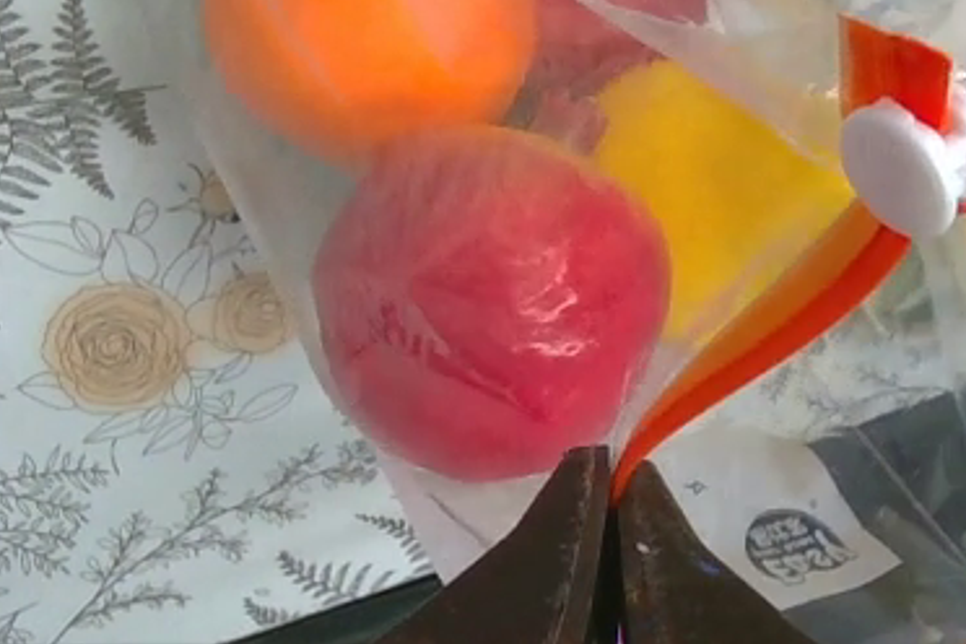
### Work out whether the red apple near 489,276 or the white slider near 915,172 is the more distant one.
red apple

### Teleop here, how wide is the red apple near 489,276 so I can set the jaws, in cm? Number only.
7.0

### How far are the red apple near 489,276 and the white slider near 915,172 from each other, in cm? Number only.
8.6

